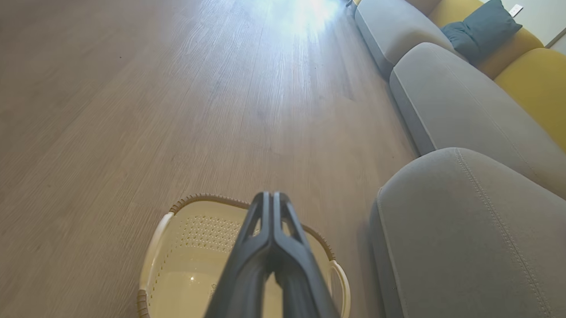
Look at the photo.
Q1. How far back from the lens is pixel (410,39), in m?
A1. 1.655

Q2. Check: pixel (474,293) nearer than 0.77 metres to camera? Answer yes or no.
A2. Yes.

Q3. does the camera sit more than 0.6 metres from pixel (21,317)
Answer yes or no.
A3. No.

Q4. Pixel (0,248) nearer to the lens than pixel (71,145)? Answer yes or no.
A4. Yes.

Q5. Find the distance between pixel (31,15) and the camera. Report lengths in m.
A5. 0.770

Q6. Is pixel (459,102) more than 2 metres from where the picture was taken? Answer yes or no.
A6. No.

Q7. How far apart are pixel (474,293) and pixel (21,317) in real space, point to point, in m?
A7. 0.684

